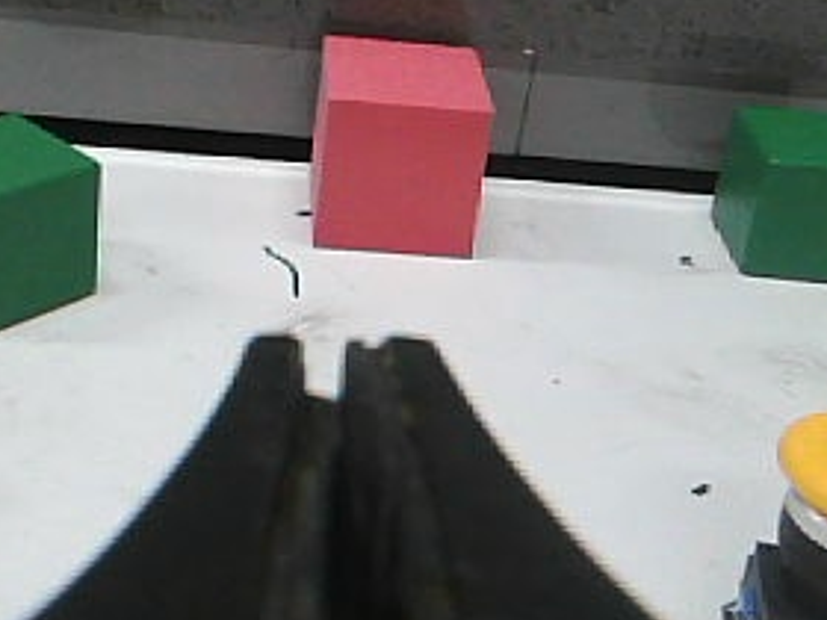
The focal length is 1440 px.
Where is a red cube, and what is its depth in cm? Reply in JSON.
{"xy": [403, 110], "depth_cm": 50.3}
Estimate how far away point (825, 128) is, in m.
0.555
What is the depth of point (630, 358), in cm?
48.5
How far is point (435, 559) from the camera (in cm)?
8.3
